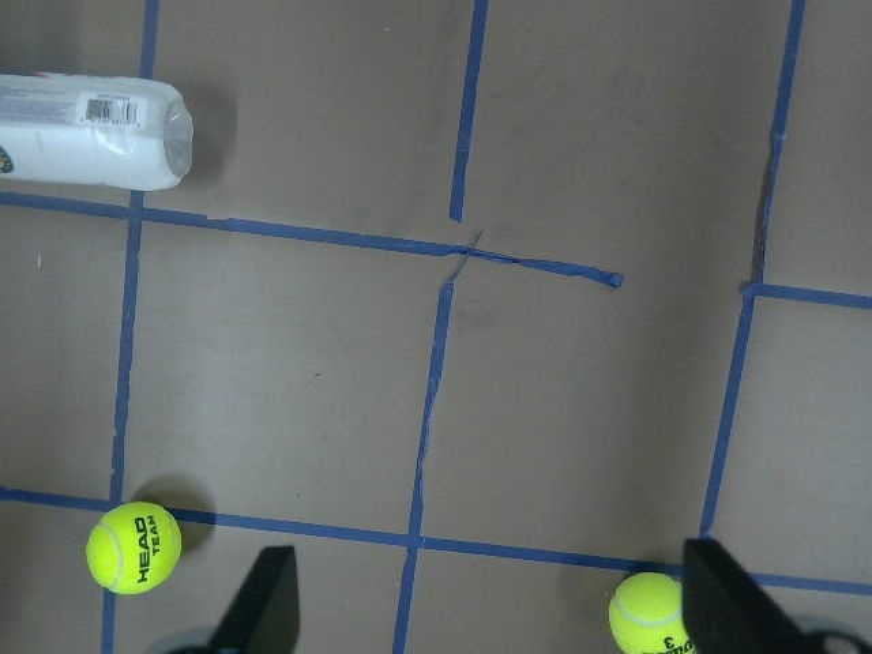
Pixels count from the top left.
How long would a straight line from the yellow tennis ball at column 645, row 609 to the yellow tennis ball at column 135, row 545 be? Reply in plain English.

Going straight from the yellow tennis ball at column 645, row 609 to the yellow tennis ball at column 135, row 545 covers 37.7cm.

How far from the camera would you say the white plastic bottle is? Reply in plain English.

The white plastic bottle has a depth from the camera of 40.9cm.

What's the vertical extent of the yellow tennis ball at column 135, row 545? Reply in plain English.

In this pose, the height of the yellow tennis ball at column 135, row 545 is 6.4cm.

